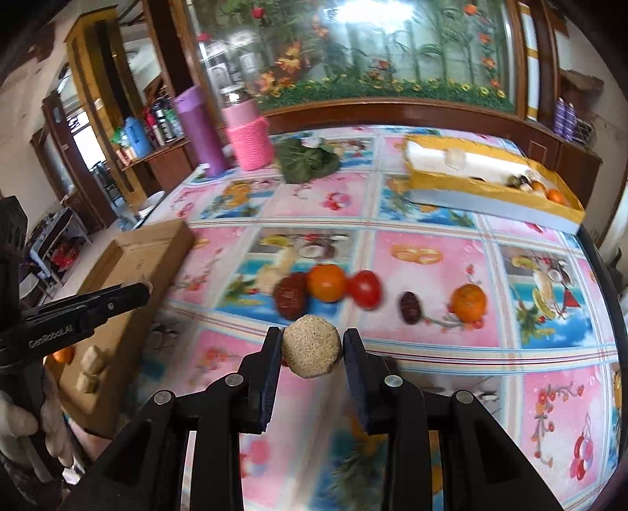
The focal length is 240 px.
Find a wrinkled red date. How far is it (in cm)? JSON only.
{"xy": [290, 300], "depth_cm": 19.3}
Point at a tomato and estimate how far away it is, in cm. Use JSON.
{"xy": [364, 289], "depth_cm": 18.4}
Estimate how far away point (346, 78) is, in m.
0.95
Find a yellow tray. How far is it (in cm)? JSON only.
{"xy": [490, 193], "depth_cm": 21.7}
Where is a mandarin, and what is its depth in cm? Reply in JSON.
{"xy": [469, 302], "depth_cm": 15.4}
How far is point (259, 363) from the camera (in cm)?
8.9
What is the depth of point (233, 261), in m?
0.27
